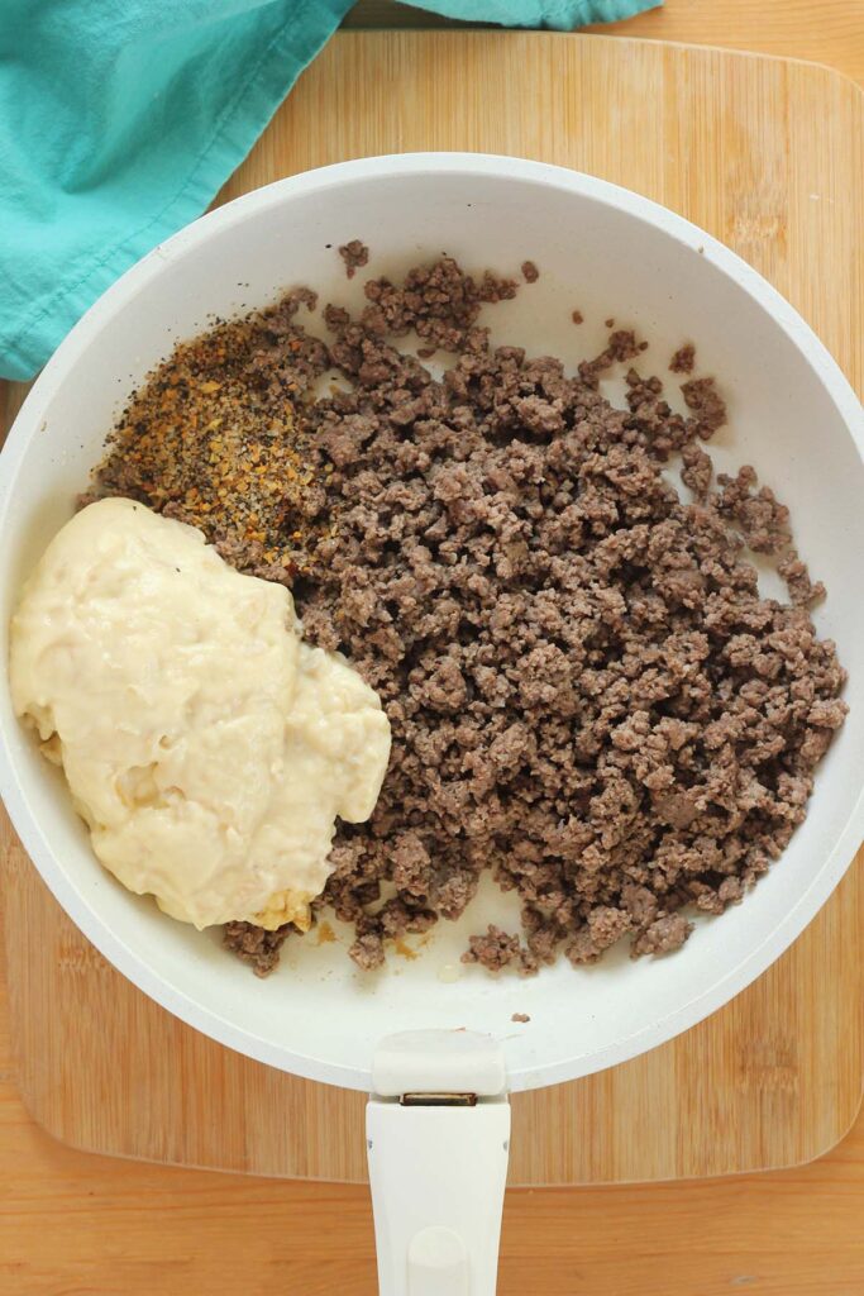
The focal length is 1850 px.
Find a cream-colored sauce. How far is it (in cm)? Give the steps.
Location: (192, 716)
Endpoints: (63, 527), (313, 896)
Size in the image = √((313 − 63)² + (896 − 527)²) = 446 px
Physical size ≈ 12.2 cm
Depth = focal length × physical size / size in the image = 1850 × 12.2 / 446 = 50.6 cm
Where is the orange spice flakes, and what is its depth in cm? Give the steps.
Location: (229, 441)
Endpoints: (229, 322), (234, 565)
Size in the image = √((234 − 229)² + (565 − 322)²) = 243 px
Physical size ≈ 7.1 cm
Depth = focal length × physical size / size in the image = 1850 × 7.1 / 243 = 54.1 cm
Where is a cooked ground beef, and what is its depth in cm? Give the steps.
Location: (547, 642)
Endpoints: (428, 268), (650, 953)
Size in the image = √((650 − 428)² + (953 − 268)²) = 720 px
Physical size ≈ 20.8 cm
Depth = focal length × physical size / size in the image = 1850 × 20.8 / 720 = 53.4 cm
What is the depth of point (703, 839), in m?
0.533
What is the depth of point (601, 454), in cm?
54.3
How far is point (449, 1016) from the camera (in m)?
0.542
